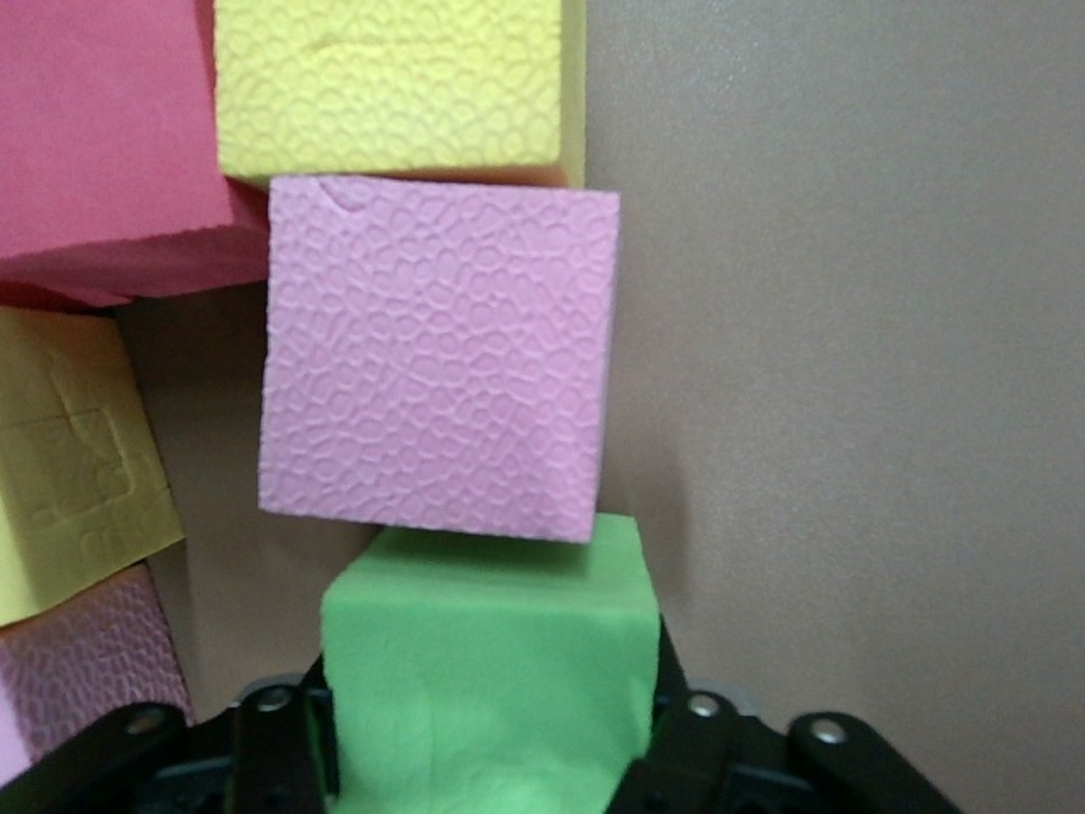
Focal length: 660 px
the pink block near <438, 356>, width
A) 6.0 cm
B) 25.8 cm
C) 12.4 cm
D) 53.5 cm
A

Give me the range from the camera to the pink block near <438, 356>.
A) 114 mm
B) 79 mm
A

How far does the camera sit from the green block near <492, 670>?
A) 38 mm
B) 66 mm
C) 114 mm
C

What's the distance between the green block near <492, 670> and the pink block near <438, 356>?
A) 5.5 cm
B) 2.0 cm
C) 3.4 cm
A

